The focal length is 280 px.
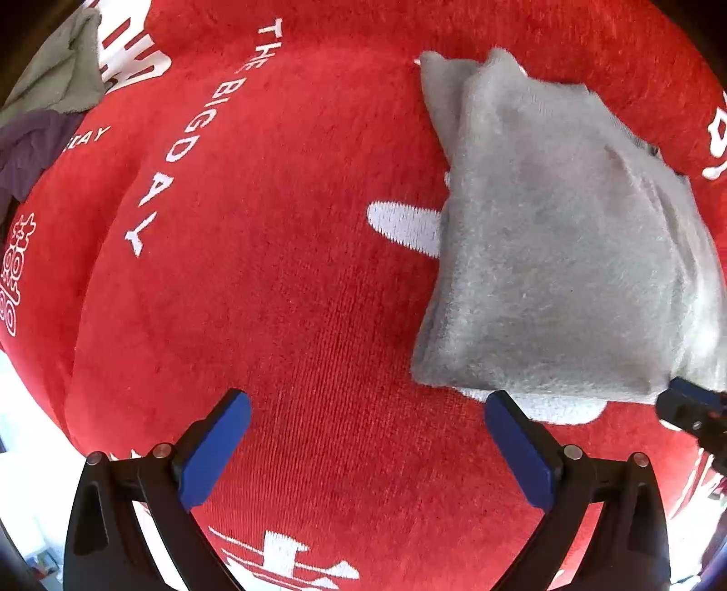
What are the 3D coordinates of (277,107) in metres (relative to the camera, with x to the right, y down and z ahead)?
(-0.066, -0.152, 0.164)

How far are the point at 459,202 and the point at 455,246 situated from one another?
0.02 meters

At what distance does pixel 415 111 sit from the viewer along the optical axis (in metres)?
0.16

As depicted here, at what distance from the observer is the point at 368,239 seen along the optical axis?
13.7 cm

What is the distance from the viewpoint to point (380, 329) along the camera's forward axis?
12.9 centimetres

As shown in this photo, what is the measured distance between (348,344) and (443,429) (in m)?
0.06

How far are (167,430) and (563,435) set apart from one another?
0.754 feet

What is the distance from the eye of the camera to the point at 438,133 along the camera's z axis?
149 millimetres

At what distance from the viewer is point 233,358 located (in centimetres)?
12.9

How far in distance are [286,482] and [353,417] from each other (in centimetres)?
5.2

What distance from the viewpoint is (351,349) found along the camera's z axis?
0.13 metres

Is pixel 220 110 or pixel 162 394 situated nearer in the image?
pixel 162 394

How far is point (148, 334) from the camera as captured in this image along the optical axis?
13.3cm

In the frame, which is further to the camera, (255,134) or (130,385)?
(255,134)

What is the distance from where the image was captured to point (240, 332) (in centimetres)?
13.1

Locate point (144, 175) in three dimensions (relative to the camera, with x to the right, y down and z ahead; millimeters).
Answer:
(-187, -112, 161)

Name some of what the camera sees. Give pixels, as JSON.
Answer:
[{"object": "garment", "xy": [559, 237]}]
